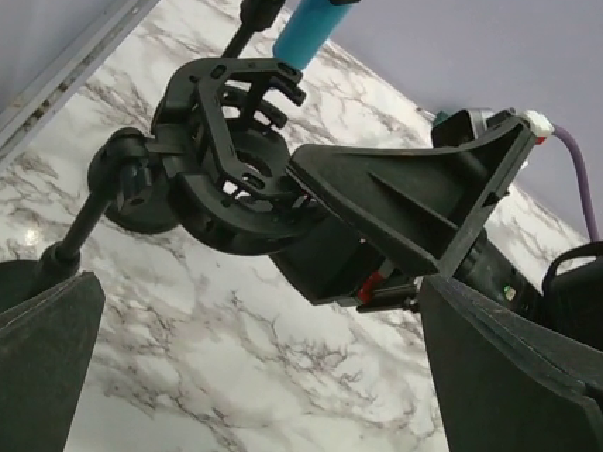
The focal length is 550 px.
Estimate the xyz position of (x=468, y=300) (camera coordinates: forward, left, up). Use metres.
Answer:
(0.122, -0.037, -0.016)

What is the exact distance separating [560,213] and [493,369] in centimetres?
101.7

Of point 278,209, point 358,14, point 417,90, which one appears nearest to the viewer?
point 278,209

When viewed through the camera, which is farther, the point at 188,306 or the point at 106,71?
the point at 106,71

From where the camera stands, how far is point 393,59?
2.887 feet

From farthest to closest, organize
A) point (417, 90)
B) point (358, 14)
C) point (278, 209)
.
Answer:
point (417, 90), point (358, 14), point (278, 209)

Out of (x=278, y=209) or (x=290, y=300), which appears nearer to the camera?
(x=278, y=209)

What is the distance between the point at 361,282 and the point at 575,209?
0.833 metres

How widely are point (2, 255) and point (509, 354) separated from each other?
468mm

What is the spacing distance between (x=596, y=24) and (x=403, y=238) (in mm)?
691

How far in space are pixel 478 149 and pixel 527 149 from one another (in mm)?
28

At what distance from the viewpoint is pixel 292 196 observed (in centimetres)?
25.8

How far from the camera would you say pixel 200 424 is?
19.31 inches

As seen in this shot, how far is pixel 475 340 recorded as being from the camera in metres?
0.109

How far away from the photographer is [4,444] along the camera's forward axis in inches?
3.86

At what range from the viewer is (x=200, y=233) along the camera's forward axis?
0.259m

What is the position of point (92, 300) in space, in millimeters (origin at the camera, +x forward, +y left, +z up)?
(144, 55, -20)

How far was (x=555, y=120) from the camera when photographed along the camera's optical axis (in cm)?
88.4

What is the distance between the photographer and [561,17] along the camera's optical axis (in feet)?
2.511

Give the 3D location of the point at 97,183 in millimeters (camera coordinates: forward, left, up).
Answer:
(267, 100, 21)

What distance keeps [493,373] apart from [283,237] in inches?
6.78

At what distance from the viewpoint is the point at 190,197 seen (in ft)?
0.830

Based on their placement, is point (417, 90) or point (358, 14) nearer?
point (358, 14)
